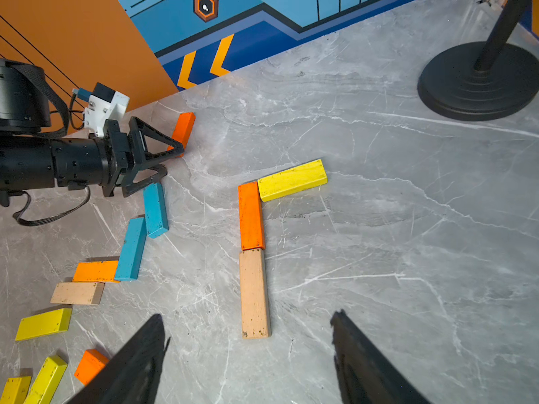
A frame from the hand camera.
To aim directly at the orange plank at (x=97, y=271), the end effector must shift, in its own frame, down.
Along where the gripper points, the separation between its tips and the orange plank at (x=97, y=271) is 0.21 metres.
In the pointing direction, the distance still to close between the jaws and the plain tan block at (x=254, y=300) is 0.12 metres.
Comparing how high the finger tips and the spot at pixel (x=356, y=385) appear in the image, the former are higher.
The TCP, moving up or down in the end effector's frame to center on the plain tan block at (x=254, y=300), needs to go 0.12 metres down.
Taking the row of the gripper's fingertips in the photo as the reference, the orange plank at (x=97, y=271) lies above it.
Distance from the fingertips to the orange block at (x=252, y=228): 0.20 metres.
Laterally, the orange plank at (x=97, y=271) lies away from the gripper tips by 0.24 metres to the left.
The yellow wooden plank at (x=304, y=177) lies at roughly 0.30 metres from the camera.
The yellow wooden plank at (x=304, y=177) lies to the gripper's right.
